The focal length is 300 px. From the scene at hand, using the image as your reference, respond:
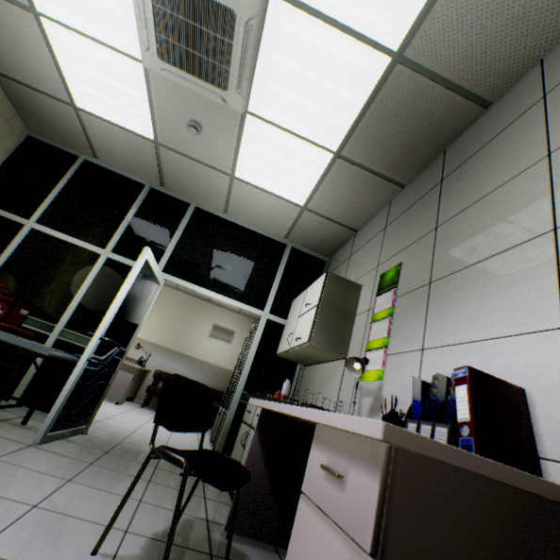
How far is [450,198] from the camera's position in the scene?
229 cm

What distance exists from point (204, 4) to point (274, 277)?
3150 millimetres

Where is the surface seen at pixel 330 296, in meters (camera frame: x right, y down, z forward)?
(0.53, 0.17, 3.12)

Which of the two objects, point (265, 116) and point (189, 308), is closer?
point (265, 116)

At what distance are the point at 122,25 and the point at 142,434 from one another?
4.80 meters

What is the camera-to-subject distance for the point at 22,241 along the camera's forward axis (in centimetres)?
383

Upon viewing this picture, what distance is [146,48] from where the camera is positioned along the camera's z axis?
2.58m

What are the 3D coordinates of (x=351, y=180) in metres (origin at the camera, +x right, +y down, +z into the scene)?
(0.79, -1.09, 3.31)

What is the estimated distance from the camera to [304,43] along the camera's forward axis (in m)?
2.25

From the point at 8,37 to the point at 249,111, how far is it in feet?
8.33

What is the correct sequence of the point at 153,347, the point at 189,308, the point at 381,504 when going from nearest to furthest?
the point at 381,504 → the point at 153,347 → the point at 189,308

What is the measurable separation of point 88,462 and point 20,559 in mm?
1502

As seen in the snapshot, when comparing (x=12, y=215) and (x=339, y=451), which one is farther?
(x=12, y=215)

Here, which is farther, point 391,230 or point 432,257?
point 391,230

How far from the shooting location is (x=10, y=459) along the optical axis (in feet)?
6.89

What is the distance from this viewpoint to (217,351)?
9.16 meters

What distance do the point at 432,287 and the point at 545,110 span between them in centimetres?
119

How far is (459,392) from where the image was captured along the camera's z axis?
1190 millimetres

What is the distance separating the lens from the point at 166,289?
9355 millimetres

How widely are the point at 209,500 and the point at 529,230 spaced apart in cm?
306

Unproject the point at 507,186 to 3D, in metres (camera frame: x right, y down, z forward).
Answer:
(1.35, -0.55, 1.79)

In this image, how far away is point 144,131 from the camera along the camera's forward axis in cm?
360

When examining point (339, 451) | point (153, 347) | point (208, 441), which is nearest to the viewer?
point (339, 451)
